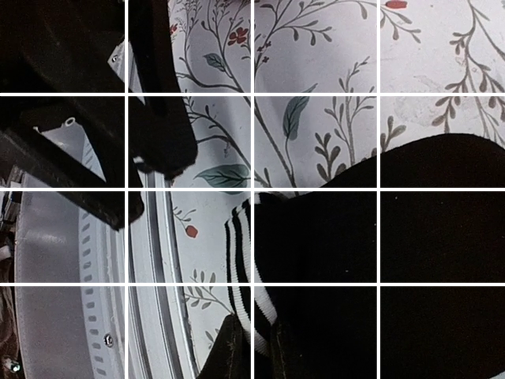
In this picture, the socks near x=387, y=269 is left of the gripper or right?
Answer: right
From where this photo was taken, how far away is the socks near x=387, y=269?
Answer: 8.0 centimetres
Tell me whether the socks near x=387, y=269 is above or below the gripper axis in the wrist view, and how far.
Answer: 2.8 centimetres up
